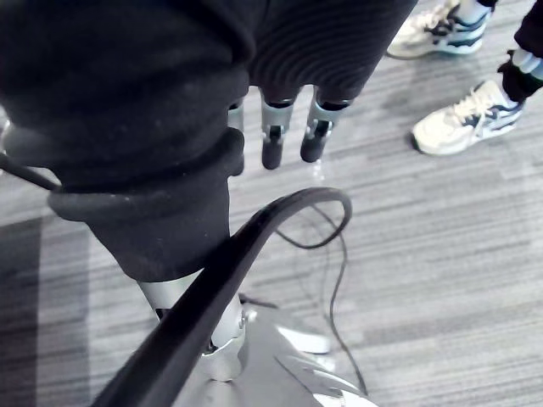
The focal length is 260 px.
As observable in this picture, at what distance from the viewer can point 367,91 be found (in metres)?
0.671

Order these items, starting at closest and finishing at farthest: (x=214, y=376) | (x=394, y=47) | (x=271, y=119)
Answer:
(x=271, y=119) < (x=214, y=376) < (x=394, y=47)

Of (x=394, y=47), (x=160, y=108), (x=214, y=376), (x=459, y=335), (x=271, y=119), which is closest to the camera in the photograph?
(x=160, y=108)

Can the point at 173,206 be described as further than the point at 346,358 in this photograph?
No

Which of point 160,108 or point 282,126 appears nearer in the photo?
point 160,108

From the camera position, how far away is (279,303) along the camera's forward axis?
58.3 centimetres

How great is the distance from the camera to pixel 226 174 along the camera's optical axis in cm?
6.9

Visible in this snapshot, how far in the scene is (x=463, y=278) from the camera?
1.781 feet

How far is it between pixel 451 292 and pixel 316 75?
631 mm

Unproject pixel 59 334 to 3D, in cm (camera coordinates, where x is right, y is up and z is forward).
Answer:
(-52.5, -31.0, 65.2)

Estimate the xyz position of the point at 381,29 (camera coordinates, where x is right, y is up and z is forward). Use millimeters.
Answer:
(34, 54, 75)

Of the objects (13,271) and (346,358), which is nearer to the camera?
(346,358)

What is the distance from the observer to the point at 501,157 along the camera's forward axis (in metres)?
0.586

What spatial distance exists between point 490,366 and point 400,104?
0.609m

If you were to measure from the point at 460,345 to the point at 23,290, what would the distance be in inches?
42.69

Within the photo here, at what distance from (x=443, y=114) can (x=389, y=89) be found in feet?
0.546

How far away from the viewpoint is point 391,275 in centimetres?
56.5

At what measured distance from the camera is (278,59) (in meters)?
0.073

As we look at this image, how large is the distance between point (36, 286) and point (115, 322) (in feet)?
0.911

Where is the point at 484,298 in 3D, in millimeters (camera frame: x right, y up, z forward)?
(455, -177, 529)

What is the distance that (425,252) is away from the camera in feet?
1.854

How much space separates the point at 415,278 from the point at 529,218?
280mm

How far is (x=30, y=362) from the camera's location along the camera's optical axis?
0.645m
